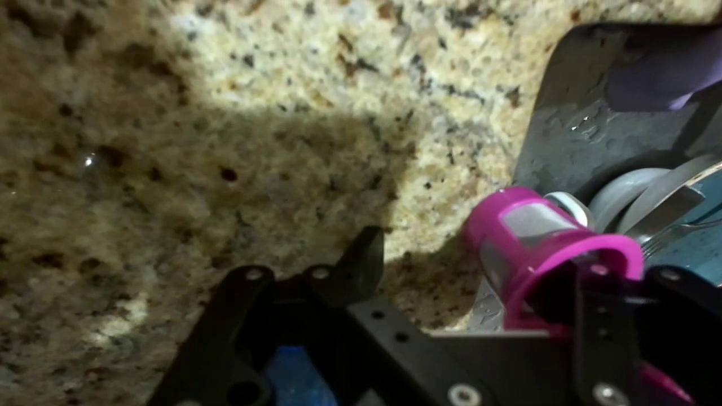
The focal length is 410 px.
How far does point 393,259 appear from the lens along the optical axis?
6.76 inches

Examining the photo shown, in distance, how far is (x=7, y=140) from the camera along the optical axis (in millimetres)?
111

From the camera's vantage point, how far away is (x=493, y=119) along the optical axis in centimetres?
14.5

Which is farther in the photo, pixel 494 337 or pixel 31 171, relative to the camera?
pixel 31 171

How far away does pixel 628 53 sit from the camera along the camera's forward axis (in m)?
0.198

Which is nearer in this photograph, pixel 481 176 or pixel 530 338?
pixel 530 338

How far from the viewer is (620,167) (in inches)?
15.66

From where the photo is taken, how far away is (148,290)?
5.94 inches

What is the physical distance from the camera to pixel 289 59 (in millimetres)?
117

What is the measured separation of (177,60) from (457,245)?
12.5cm

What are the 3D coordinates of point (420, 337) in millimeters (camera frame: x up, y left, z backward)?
(-28, -12, -87)

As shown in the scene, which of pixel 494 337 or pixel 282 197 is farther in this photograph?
pixel 282 197

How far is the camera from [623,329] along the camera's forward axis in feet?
0.292

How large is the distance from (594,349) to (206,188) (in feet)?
0.375

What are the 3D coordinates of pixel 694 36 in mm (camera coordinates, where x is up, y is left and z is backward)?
(63, -124, -156)

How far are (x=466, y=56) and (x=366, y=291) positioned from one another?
8.1 cm

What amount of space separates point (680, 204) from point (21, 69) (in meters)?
0.340
